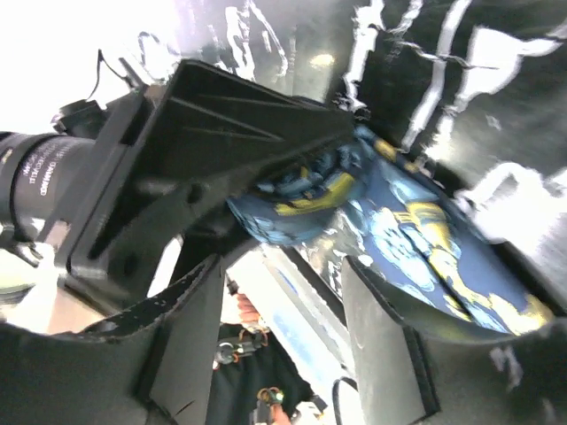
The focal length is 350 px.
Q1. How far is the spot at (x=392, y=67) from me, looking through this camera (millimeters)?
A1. 127 mm

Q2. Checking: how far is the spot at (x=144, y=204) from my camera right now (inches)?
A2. 4.7 in

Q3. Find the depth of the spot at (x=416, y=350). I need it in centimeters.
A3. 6.4 cm

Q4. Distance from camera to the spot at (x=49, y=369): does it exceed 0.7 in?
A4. yes

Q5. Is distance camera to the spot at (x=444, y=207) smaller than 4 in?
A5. no

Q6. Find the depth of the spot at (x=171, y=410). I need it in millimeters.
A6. 80 mm

